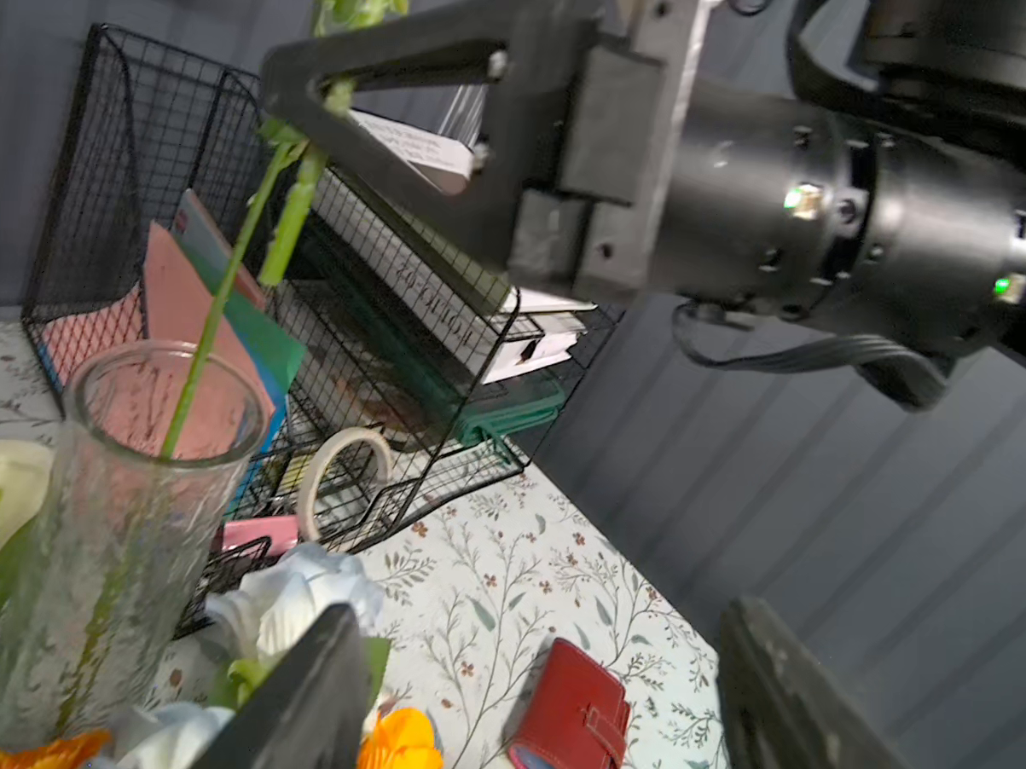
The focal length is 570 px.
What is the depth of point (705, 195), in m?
0.13
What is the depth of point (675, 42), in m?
0.11
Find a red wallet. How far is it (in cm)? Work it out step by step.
Pixel: (567, 748)
Opposite edges: (528, 708), (624, 751)
Size in the image = sqrt((624 - 528)^2 + (751 - 708)^2) = 105 px
True size: about 7.8 cm
Depth = focal length * true size / size in the image = 570 * 7.8 / 105 = 42.3 cm
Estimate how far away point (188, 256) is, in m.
0.47
